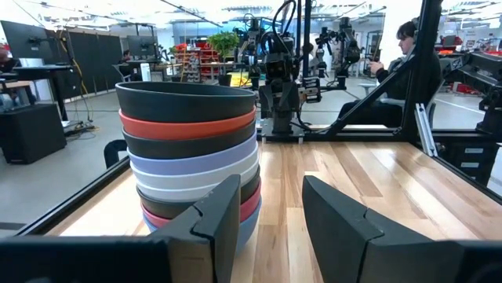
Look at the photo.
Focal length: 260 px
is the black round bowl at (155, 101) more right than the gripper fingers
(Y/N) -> N
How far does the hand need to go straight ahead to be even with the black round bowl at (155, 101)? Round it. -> approx. 0.12 m
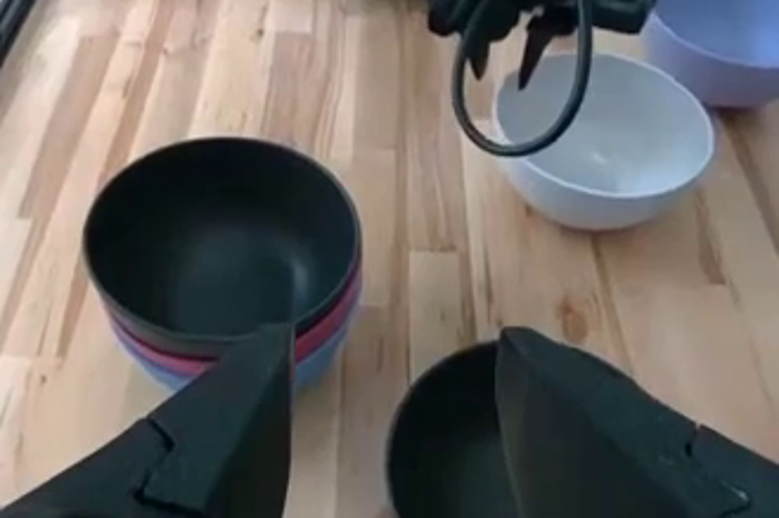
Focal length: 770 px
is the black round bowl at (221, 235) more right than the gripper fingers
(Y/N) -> N
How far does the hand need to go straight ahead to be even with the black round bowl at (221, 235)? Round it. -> approx. 0.37 m
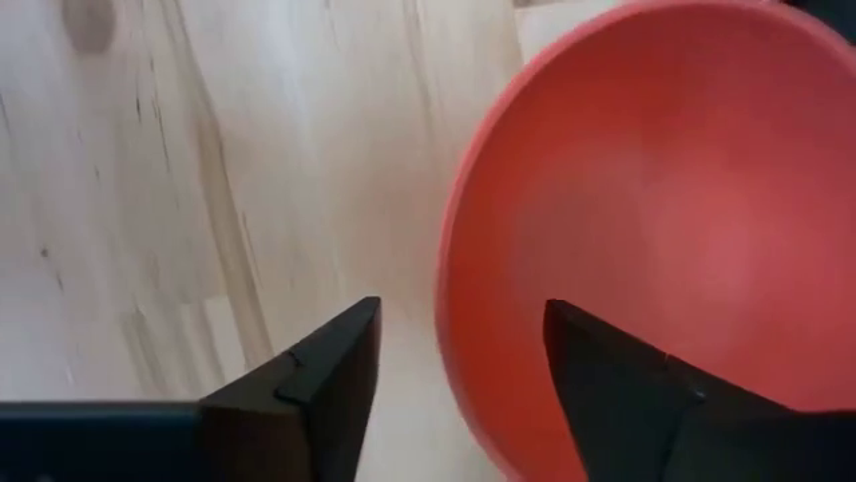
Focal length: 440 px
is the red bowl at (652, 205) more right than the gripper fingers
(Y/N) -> Y
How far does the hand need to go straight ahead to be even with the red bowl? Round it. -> approx. 0.05 m
